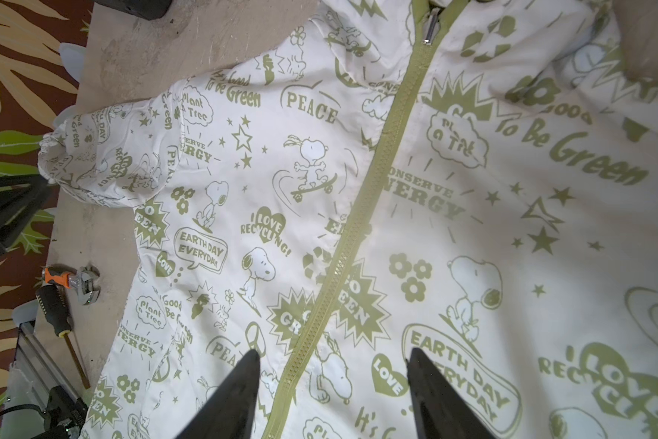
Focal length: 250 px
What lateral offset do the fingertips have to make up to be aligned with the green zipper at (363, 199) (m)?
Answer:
My estimate is 0.024 m right.
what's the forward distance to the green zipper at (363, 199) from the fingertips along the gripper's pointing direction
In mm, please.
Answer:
131 mm or so.
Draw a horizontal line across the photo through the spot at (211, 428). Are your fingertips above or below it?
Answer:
The fingertips appear above the spot at (211, 428) in the photo.
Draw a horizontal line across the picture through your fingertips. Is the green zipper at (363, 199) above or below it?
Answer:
The green zipper at (363, 199) appears above the fingertips in the picture.
